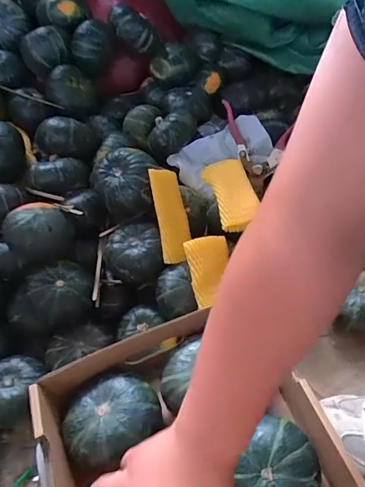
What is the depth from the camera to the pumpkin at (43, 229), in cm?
55.5
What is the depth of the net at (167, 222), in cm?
58.5
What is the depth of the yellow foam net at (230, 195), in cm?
61.0
